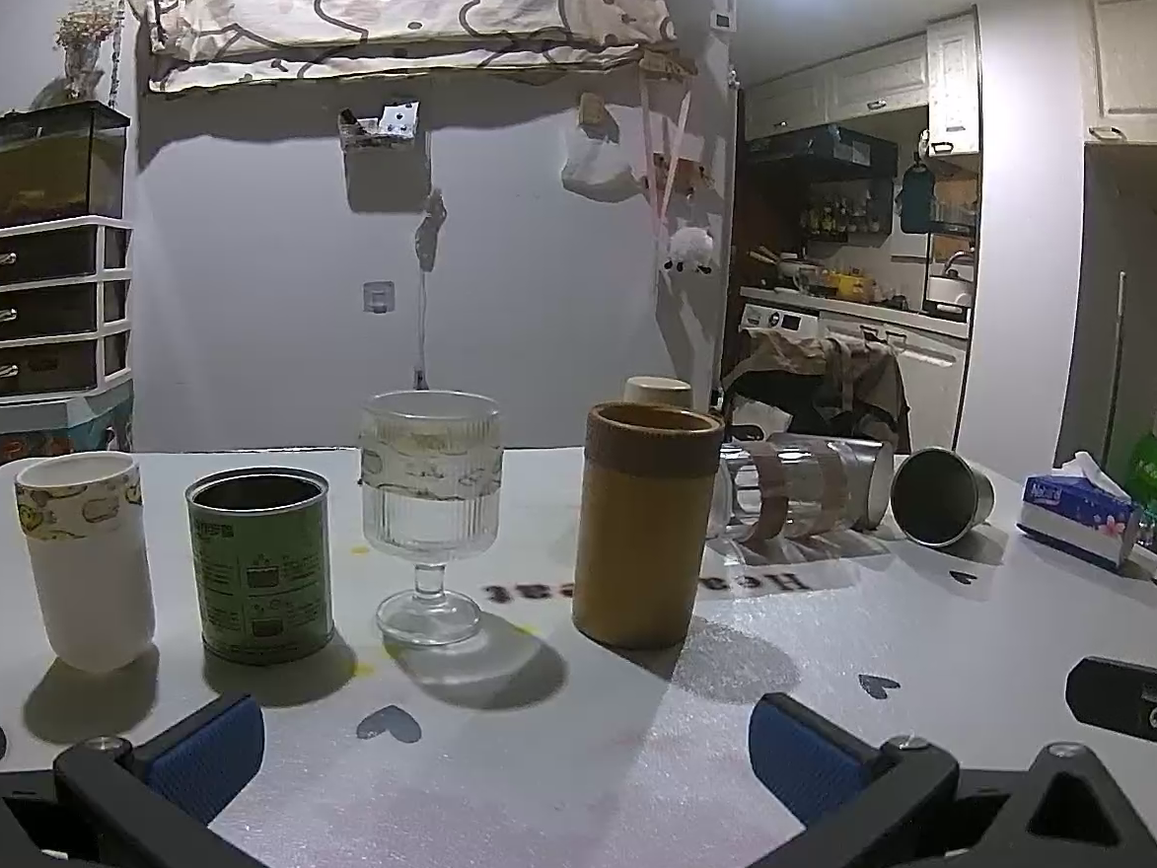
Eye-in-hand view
Which is closest to the camera between the brown cup located at (647,454) and the blue tissue pack located at (1075,516)? Reply in plain English.
The brown cup, I think.
Estimate the physical length of the brown cup located at (647,454) from the picture. I need it in inches. Reply in plain English.
Probably 5.3 in.
To pick up the brown cup located at (647,454), how wide is it across? I need it in inches. Reply in plain English.
My estimate is 2.6 in.
i need the depth for the grey metal cup located at (943,498)
I need it in inches. Reply in plain English.
21.4 in from the camera.
What's the 3D distance the blue tissue pack located at (1075,516) to the brown cup located at (647,454)? I need it in inches. Reply in plain English.
It comes to 19.0 in.
